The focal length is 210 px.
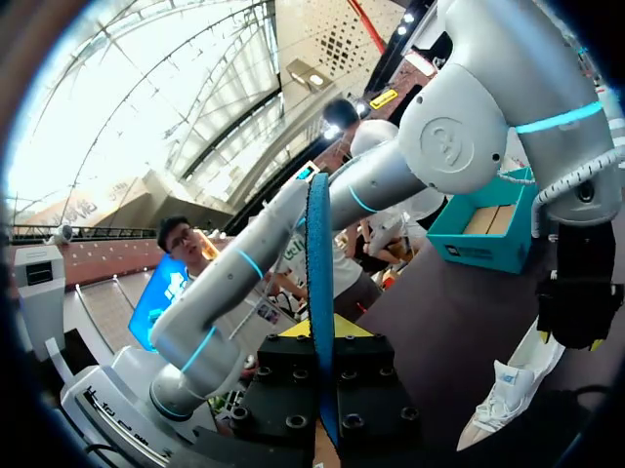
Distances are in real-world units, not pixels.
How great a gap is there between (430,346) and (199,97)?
6026mm

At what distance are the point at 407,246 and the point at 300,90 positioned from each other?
5954mm

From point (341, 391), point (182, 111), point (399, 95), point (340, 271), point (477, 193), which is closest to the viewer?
point (341, 391)

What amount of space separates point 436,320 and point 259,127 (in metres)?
7.155

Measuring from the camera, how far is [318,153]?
7237 mm

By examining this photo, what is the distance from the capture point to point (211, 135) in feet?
15.640

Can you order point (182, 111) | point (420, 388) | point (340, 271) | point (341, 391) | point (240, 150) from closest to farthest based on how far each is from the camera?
point (341, 391) < point (420, 388) < point (340, 271) < point (182, 111) < point (240, 150)

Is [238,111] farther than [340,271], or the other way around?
[238,111]

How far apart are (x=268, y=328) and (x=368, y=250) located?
1.795 m

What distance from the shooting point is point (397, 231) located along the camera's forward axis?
2451 millimetres

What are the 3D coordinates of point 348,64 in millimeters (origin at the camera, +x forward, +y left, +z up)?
(4608, -656, 5413)

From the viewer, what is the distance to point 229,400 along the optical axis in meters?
1.332

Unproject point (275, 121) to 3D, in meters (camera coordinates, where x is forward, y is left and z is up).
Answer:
(6.092, 1.757, 4.092)

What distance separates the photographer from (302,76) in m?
4.888

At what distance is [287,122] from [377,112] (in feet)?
9.746

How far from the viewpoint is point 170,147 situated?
3900mm

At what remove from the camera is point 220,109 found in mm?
4307

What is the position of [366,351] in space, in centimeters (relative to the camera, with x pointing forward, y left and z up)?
(7.4, -1.6, -4.6)

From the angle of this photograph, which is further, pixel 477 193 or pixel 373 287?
pixel 373 287

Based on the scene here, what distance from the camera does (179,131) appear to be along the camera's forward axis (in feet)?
12.353

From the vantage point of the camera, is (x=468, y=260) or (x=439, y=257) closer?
(x=468, y=260)

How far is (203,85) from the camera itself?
3242mm

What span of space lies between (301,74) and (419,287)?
6.831 m
